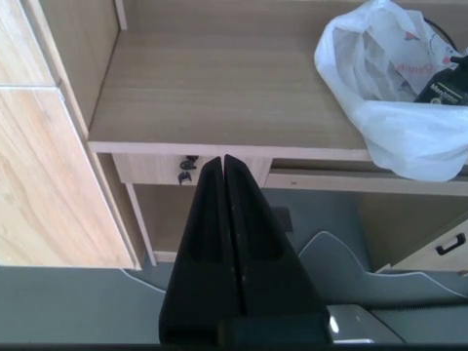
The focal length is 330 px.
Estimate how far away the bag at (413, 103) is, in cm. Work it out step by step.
True size ≈ 32.2 cm
Edges: (331, 21), (467, 157)
Apparent size = √((467 - 331)² + (157 - 21)²) = 192 px
Depth = focal length · true size / apparent size = 330 · 32.2 / 192 = 55.3 cm
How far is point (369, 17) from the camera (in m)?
0.574
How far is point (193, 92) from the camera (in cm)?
58.0
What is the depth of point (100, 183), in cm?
62.3
